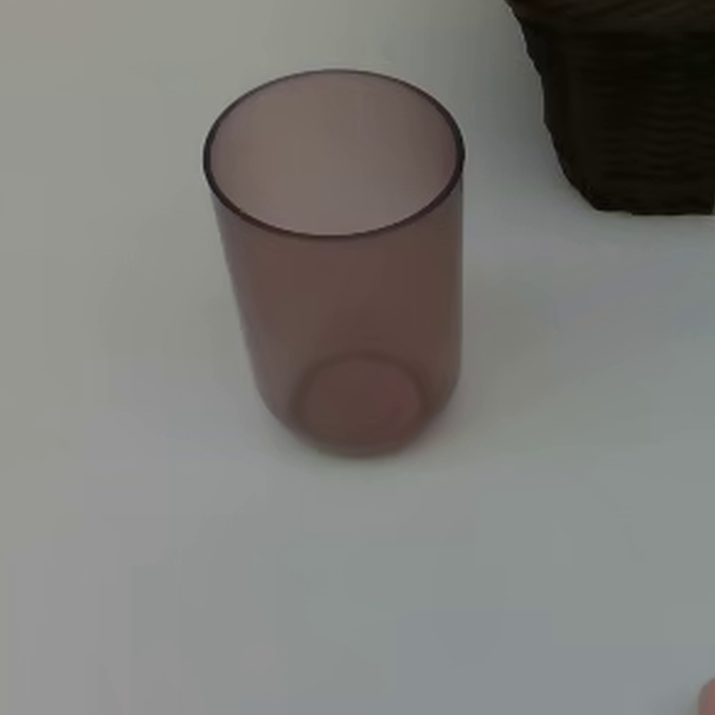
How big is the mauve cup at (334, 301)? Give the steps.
Real size ≈ 11.2 cm
Edge pixels: (334, 72), (334, 451)
Size in pixels = 451 - 72 = 379 px
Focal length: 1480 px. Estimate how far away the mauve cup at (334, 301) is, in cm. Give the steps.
Depth = focal length × real size / size in pixels = 1480 × 11.2 / 379 = 43.7 cm
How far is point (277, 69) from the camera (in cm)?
56.7
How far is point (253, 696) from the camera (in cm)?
41.6
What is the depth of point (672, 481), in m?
0.47
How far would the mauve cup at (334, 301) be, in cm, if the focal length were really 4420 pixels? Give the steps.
Depth = focal length × real size / size in pixels = 4420 × 11.2 / 379 = 130.6 cm
